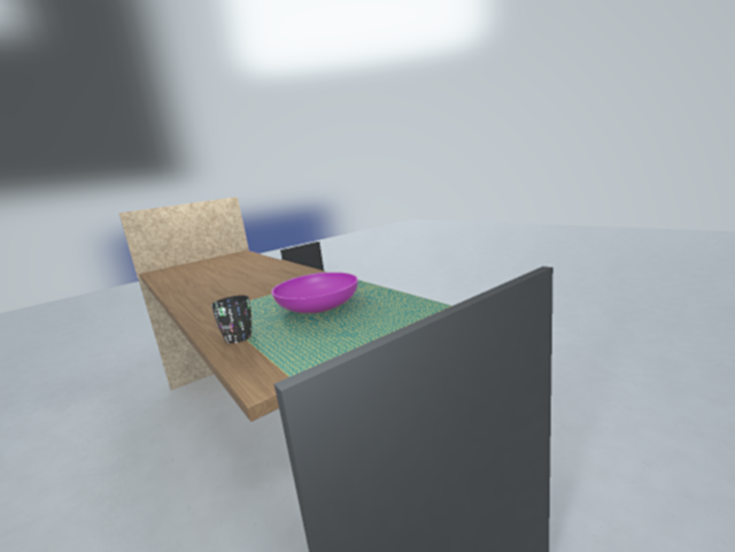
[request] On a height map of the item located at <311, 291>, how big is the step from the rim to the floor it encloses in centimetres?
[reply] 6 cm
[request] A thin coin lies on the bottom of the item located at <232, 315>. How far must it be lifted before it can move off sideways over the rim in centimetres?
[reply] 9 cm
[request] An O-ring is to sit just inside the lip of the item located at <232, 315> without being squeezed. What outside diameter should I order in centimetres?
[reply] 8 cm
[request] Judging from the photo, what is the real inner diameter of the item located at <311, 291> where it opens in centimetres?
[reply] 22 cm
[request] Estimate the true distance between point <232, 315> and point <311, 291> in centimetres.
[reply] 31 cm
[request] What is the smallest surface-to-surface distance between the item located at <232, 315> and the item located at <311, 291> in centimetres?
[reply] 8 cm
